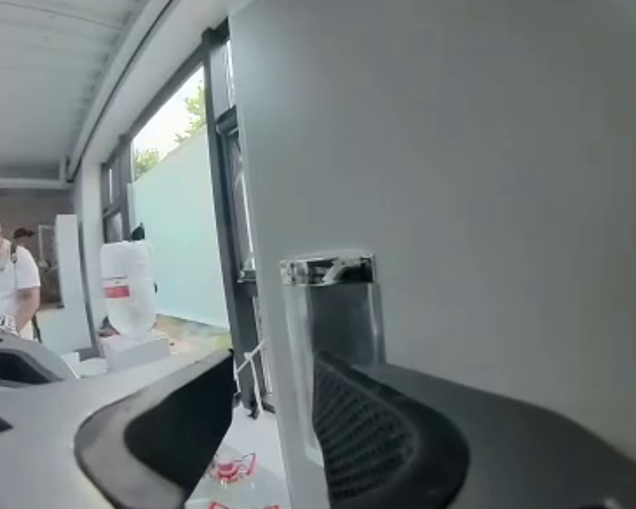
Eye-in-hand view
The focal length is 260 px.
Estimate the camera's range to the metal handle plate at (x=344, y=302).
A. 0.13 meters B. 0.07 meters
A. 0.13 meters
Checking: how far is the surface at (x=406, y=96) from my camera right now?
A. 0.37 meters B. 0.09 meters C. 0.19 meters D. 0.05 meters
B. 0.09 meters
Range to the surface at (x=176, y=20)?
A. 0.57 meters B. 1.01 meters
B. 1.01 meters
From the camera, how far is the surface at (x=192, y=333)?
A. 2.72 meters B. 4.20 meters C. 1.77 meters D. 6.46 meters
C. 1.77 meters
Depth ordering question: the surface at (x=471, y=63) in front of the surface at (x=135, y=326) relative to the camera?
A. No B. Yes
B. Yes
